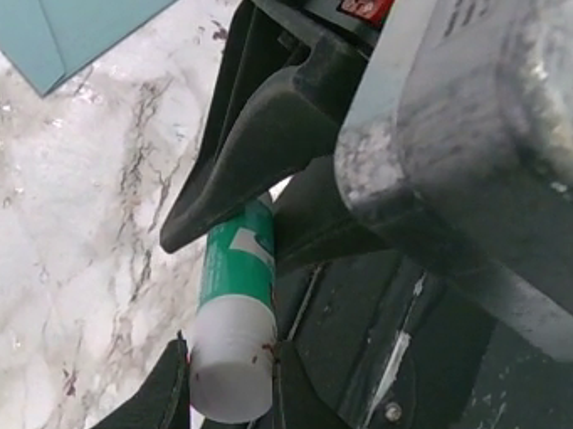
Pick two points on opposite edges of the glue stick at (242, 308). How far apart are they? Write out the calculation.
Physical span: about 1.7 cm
Edges: (198, 306), (272, 311)
Span in pixels = sqrt((272 - 198)^2 + (311 - 306)^2) = 74 px
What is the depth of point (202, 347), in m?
0.14
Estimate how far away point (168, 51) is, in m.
0.39
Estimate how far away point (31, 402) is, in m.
0.34
